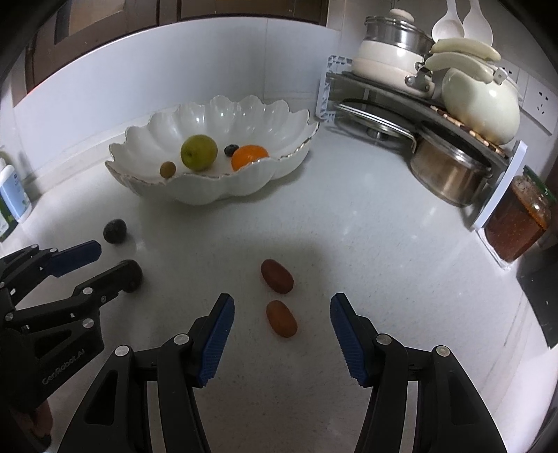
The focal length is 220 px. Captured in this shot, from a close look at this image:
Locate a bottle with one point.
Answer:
(14, 194)

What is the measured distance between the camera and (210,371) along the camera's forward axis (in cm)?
6.9

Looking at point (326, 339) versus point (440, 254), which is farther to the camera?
point (440, 254)

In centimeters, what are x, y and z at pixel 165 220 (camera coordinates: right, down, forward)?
(-12.9, -2.0, 21.3)

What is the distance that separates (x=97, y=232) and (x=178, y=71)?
1.068ft

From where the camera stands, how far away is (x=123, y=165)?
0.663 feet

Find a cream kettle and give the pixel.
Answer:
(481, 104)

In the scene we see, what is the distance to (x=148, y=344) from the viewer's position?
0.419 feet

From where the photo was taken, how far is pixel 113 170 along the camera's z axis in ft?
0.54

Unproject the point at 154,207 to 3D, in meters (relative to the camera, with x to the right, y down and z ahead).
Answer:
(-0.155, -0.038, 0.226)

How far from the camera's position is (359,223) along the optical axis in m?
0.23

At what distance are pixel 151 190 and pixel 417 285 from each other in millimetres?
268

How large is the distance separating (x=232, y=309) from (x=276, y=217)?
0.424 feet

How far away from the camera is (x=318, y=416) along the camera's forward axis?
0.11 metres

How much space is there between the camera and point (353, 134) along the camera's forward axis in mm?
413

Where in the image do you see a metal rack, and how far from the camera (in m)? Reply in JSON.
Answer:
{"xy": [436, 115], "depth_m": 0.213}

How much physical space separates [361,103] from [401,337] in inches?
21.27

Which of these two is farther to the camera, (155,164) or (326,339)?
(155,164)

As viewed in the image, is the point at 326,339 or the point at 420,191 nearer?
the point at 326,339

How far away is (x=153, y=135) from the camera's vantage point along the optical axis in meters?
0.28

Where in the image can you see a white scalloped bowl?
(279, 170)
